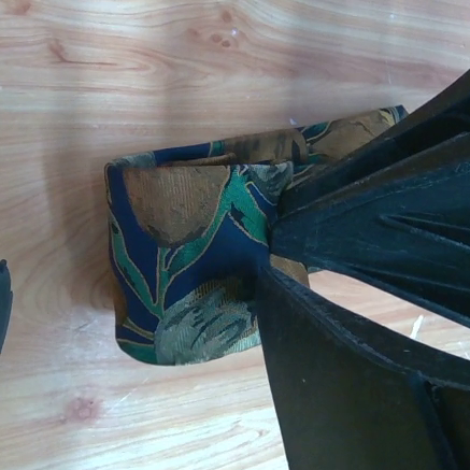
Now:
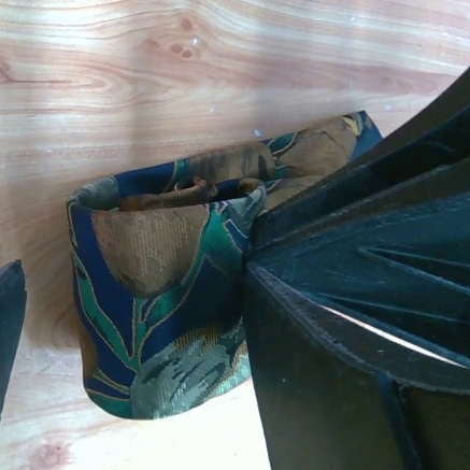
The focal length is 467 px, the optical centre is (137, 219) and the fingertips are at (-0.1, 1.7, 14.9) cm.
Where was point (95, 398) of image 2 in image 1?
[124, 346]
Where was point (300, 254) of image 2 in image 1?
[323, 221]
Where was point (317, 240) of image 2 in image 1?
[339, 206]
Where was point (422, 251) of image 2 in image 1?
[444, 218]
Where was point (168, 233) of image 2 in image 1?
[190, 188]
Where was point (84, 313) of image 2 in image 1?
[115, 264]
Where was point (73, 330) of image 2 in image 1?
[109, 291]
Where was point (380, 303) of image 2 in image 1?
[403, 274]
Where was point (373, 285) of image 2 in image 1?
[396, 254]
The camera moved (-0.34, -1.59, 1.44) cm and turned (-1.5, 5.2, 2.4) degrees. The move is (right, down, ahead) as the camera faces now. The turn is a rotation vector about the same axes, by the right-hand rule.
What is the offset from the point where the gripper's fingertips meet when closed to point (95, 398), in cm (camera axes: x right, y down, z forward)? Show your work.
Same point in image 1: (124, 346)
Lens distortion: small
With the camera's turn undone = (124, 346) rotated by (1.5, -5.2, -2.4) degrees = (87, 335)
Shift in y = 335 − 398 = -63 px
Pixels from centre = 335 − 219 = 116 px
Depth = (focal length × move down − pixels from centre × move ahead) ÷ shift = (467 × (-1.59) − 116 × 1.44) ÷ (-63) = (-742.53 − 167.04) ÷ (-63) = -909.57 ÷ (-63) = 14.4 cm
Right of the camera = (x − centre x) × depth ÷ focal length = (95 − 137) × 14.4 ÷ 467 = -1.3 cm
Down from the camera = (y − centre y) × depth ÷ focal length = (398 − 219) × 14.4 ÷ 467 = 5.5 cm
From the fingertips = (right, down, depth) − fingertips = (-1.3, 5.5, 14.4) − (-0.1, 1.7, 14.9) = (-1.2, 3.8, -0.5) cm
Would closing now pinch that exact spot? no
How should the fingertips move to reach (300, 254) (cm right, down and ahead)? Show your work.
Same point in image 1: (323, 221)
Lens distortion: small
With the camera's turn undone = (323, 221) rotated by (1.5, -5.2, -2.4) degrees = (275, 202)
Shift in y = 202 − 254 = -52 px
Pixels from centre = 202 − 219 = -17 px
Depth = (focal length × move down − pixels from centre × move ahead) ÷ shift = (467 × (-1.59) − (-17) × 1.44) ÷ (-52) = (-742.53 − (-24.48)) ÷ (-52) = -718.05 ÷ (-52) = 13.8 cm
Right of the camera = (x − centre x) × depth ÷ focal length = (300 − 137) × 13.8 ÷ 467 = 4.8 cm
Down from the camera = (y − centre y) × depth ÷ focal length = (254 − 219) × 13.8 ÷ 467 = 1.0 cm
From the fingertips = (right, down, depth) − fingertips = (4.8, 1.0, 13.8) − (-0.1, 1.7, 14.9) = (4.9, -0.7, -1.1) cm
Would closing now pinch that exact spot? maybe
